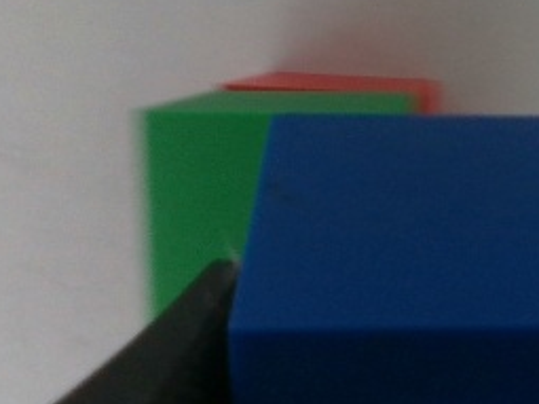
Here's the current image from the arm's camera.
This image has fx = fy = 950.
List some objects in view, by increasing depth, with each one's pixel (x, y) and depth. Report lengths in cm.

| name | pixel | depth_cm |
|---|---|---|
| green block | [203, 155] | 17.8 |
| red block | [428, 94] | 26.9 |

